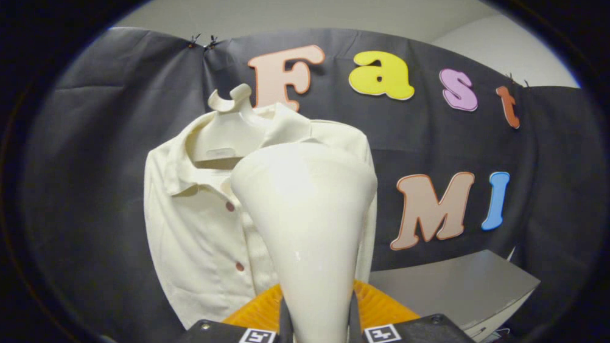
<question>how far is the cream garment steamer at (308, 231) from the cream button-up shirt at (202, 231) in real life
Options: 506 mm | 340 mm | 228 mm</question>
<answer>228 mm</answer>
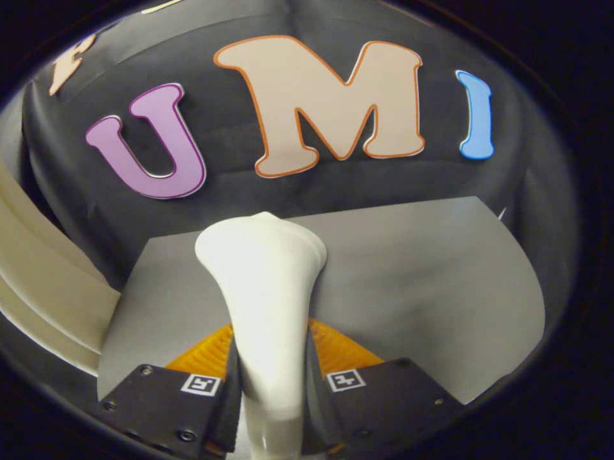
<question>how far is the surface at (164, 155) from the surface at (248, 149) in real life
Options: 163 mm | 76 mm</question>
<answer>163 mm</answer>
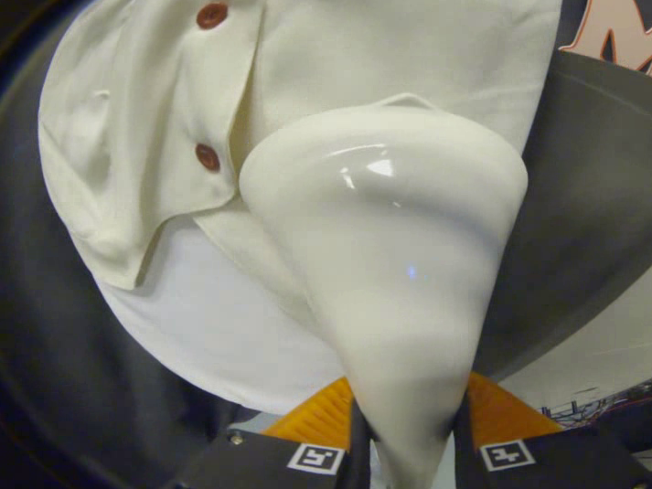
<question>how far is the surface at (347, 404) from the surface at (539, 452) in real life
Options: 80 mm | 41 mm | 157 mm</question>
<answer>80 mm</answer>
